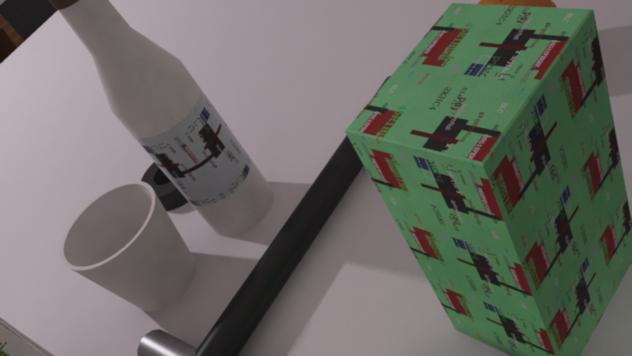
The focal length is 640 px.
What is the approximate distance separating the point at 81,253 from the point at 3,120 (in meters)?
0.506

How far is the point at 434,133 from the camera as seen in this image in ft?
0.807

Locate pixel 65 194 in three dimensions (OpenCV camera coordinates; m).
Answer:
(-0.267, 0.018, 0.684)

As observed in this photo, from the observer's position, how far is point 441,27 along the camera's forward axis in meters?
0.291

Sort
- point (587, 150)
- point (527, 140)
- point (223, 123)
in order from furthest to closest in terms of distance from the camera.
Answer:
point (223, 123) > point (587, 150) > point (527, 140)

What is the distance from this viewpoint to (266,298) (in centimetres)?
43.7

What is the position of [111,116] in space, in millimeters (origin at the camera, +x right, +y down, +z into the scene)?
(-243, -73, 763)

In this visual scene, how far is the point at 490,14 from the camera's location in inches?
11.11

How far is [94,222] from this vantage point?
50.4 cm

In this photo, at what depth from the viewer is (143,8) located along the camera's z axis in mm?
959

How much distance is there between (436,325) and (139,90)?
0.795 feet

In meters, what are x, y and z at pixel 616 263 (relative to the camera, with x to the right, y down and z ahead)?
(0.160, 0.045, 0.341)

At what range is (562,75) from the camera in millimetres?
251

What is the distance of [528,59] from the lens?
0.251 metres

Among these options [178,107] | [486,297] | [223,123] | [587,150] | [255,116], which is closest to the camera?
[587,150]

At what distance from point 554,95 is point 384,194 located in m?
0.086

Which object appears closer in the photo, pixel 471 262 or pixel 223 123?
pixel 471 262

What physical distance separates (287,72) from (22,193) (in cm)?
33.5

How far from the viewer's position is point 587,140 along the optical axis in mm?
280

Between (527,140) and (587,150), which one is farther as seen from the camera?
(587,150)

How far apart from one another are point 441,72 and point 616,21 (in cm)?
29.8

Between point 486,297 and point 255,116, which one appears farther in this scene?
point 255,116

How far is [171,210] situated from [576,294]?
1.225 feet
